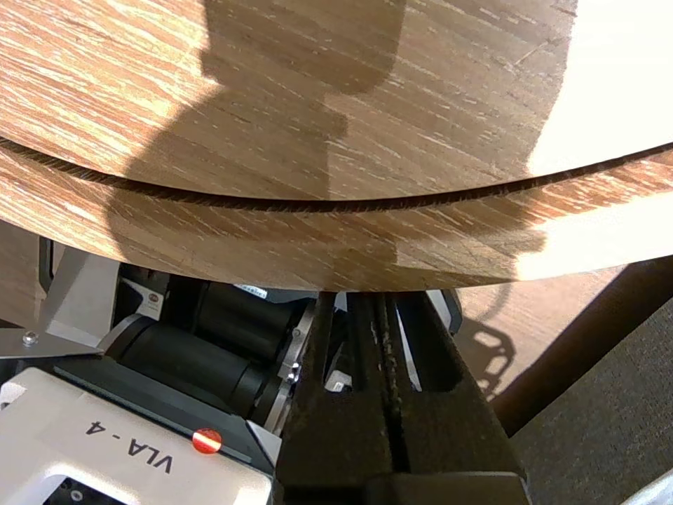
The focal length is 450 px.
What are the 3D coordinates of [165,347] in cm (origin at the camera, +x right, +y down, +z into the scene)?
(-16.5, 9.1, 42.2)

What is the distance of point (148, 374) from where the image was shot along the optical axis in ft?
1.294

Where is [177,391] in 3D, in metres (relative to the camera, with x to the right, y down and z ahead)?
(-0.137, 0.118, 0.377)

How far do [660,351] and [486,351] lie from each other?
0.270 meters

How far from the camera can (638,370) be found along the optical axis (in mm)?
610

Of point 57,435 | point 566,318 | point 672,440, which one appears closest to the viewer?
point 57,435

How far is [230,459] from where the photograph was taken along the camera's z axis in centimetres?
32.4

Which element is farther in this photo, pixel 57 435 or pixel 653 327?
pixel 653 327

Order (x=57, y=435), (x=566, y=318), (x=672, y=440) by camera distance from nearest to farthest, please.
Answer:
1. (x=57, y=435)
2. (x=672, y=440)
3. (x=566, y=318)

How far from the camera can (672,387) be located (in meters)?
0.545

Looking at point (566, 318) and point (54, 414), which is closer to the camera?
point (54, 414)

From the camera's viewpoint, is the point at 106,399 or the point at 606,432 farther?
the point at 606,432

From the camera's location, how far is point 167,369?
40.6cm

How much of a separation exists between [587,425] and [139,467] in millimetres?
588

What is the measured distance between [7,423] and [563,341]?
0.780 meters

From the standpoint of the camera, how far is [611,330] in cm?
75.5

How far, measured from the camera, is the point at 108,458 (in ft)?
0.961

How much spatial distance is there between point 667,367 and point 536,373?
258mm

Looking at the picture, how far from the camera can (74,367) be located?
35.1cm

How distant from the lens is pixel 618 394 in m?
0.614

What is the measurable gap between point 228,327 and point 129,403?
25.8 cm

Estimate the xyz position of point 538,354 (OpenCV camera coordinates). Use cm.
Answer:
(34.5, 17.6, 79.9)

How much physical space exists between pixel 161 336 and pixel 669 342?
61.0cm
